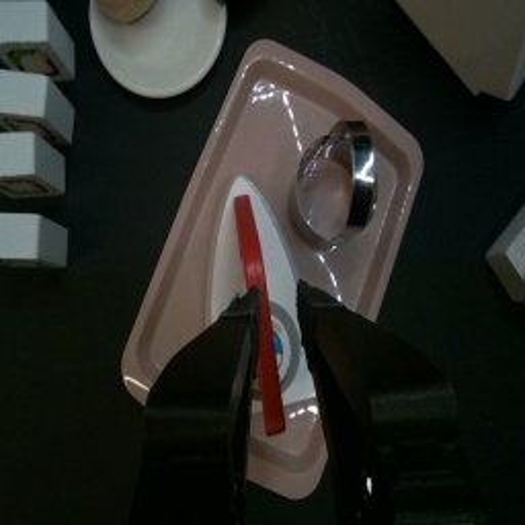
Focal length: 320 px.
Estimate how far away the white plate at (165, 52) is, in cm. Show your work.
Real size ~ 9.1 cm
Edges: (97, 49), (220, 49)
Apparent size = 220 - 97 = 123 px
Depth = focal length * real size / apparent size = 320 * 9.1 / 123 = 23.7 cm
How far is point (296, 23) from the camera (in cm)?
26.2
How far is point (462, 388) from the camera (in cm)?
23.7
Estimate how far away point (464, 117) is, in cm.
26.5
